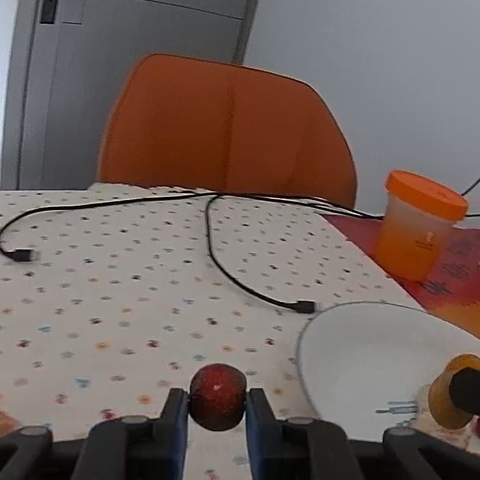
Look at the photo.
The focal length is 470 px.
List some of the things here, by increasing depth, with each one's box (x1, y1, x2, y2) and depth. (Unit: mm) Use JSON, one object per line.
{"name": "orange plastic jar", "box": [373, 171, 468, 281], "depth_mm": 476}
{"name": "orange chair", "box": [98, 54, 357, 206], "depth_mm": 721}

